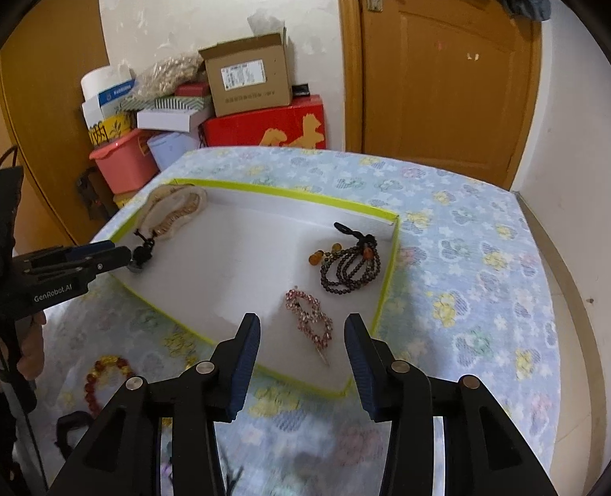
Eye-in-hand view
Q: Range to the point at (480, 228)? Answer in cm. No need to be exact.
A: about 22 cm
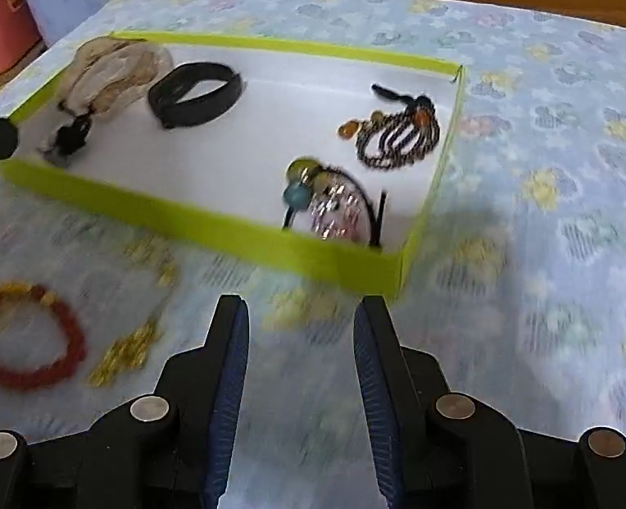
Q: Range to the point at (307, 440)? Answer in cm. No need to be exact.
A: about 18 cm
